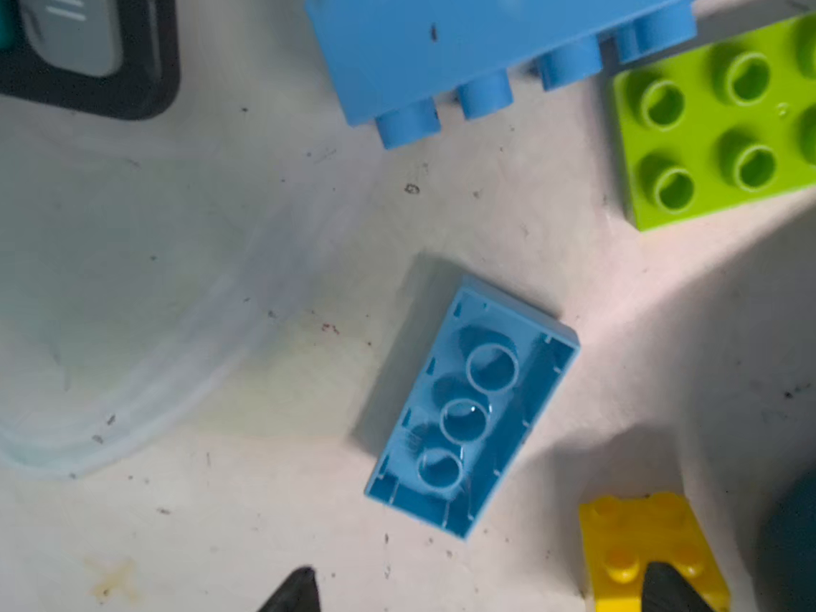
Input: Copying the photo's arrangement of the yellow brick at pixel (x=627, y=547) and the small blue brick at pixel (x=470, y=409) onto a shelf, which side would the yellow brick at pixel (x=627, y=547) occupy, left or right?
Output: right
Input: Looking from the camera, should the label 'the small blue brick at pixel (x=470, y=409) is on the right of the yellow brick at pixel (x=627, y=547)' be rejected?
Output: yes
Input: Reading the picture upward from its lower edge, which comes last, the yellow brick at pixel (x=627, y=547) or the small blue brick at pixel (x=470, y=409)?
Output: the small blue brick
